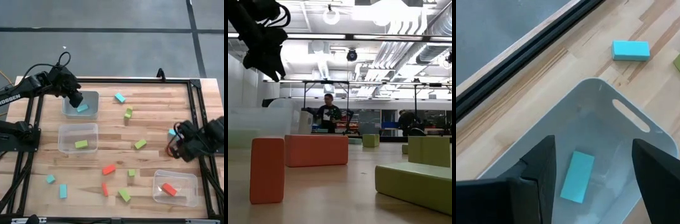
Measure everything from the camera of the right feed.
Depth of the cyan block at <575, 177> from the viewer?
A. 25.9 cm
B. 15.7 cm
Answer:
A
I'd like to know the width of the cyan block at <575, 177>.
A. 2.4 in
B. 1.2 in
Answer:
B
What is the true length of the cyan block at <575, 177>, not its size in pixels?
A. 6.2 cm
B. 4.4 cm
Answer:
A
